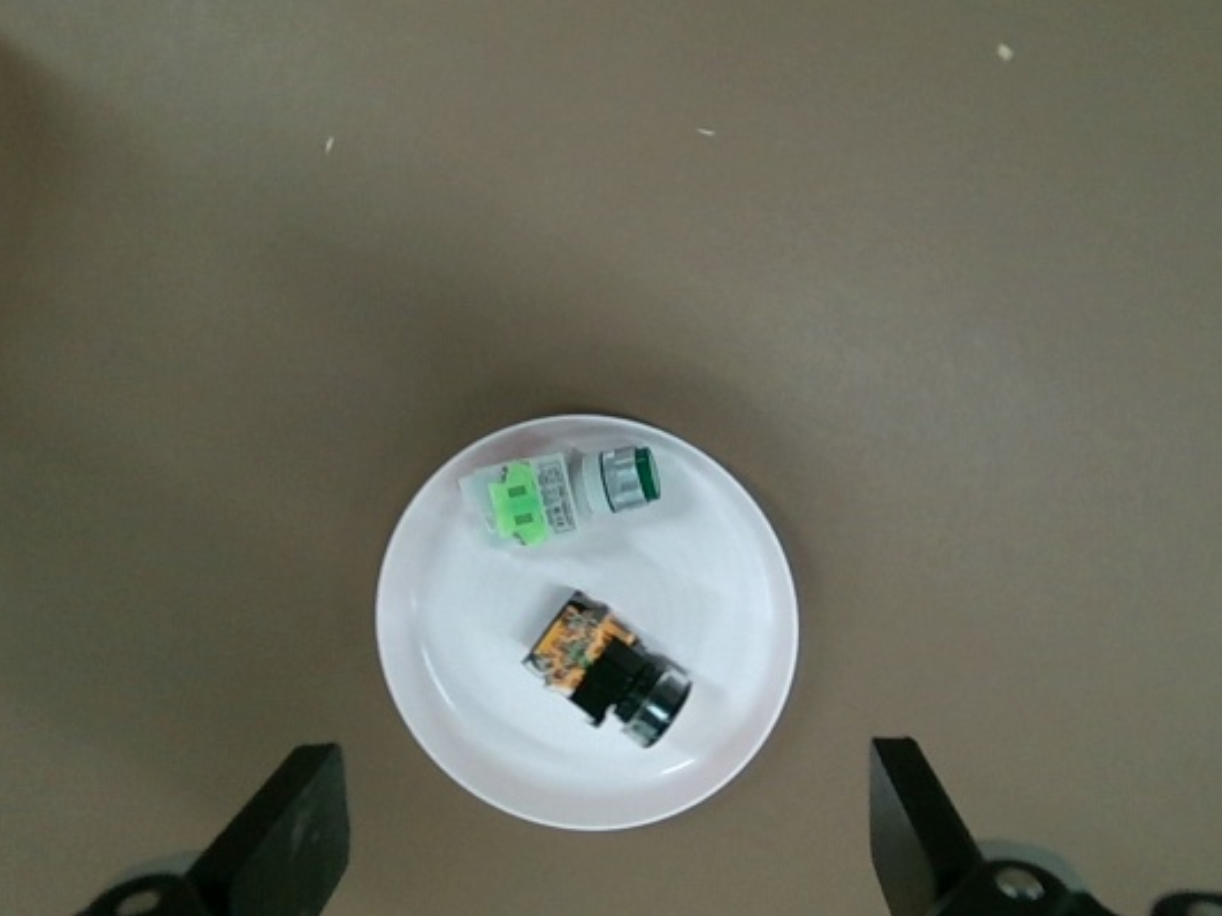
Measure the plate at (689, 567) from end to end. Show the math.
Real size ≈ 18.5 cm
Edge pixels: (378, 622), (797, 622)
Size in pixels = 797 - 378 = 419 px
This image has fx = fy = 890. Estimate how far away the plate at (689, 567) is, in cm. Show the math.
Distance from the camera = focal length · real size / size in pixels = 890 · 18.5 / 419 = 39.3 cm
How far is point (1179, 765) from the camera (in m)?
0.390
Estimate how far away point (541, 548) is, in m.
0.401
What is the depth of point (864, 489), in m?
0.391
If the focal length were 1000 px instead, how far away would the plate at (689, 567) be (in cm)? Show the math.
Distance from the camera = focal length · real size / size in pixels = 1000 · 18.5 / 419 = 44.2 cm
